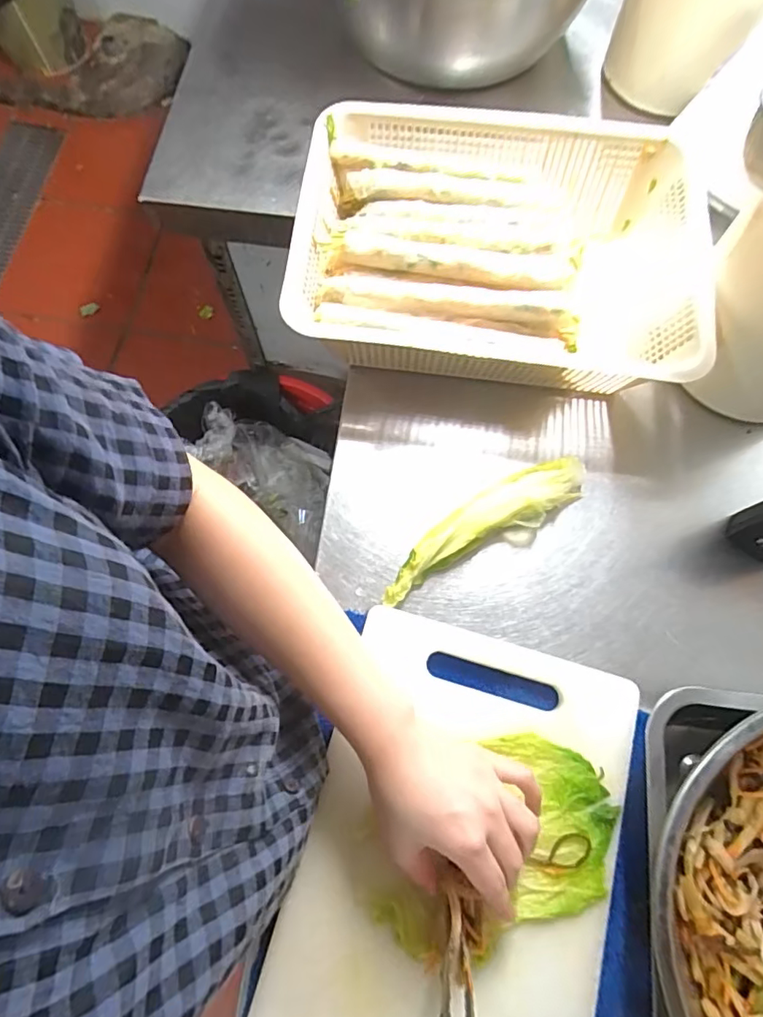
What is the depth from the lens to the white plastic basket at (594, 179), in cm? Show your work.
Edge pixels: (292, 227), (715, 276)
True size across the view ≈ 38.7 cm
Apparent size = √((715 - 292)² + (276 - 227)²) = 426 px
Focal length ≈ 530 px
Depth = focal length · true size / apparent size = 530 · 38.7 / 426 = 48.1 cm
